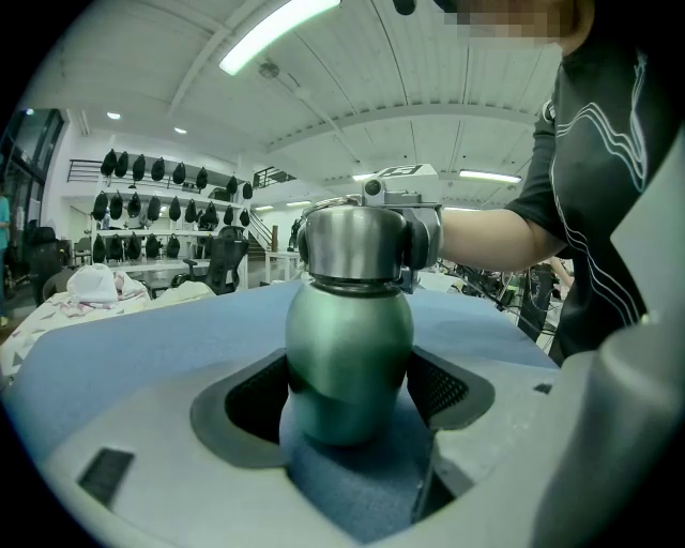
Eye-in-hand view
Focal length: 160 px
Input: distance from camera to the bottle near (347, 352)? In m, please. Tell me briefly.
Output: About 0.07 m.
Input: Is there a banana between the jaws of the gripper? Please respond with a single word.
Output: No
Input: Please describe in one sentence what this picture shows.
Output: A green bottle with a metallic top stands on a blue surface between gripper jaws, with a person in a dark shirt at the right and racks of dark hanging items in the background of a large indoor space.
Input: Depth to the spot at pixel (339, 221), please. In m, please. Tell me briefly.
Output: Approximately 0.08 m.
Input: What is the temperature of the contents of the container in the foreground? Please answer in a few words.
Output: Cannot be determined from the photo.
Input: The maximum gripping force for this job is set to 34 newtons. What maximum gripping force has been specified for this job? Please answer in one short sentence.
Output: The maximum gripping force is 34 newtons.
